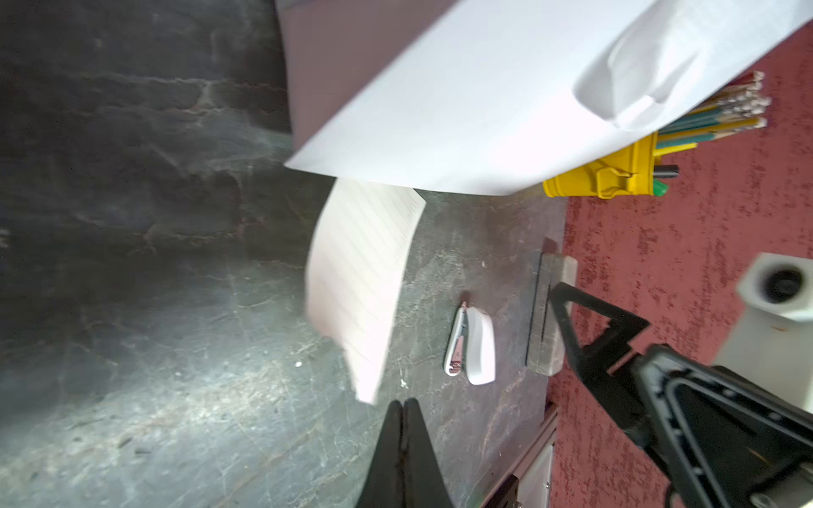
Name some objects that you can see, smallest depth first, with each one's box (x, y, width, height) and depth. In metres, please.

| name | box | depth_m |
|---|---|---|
| white stapler | [444, 302, 51, 83] | 0.253 |
| yellow pencil holder | [543, 133, 117, 66] | 0.324 |

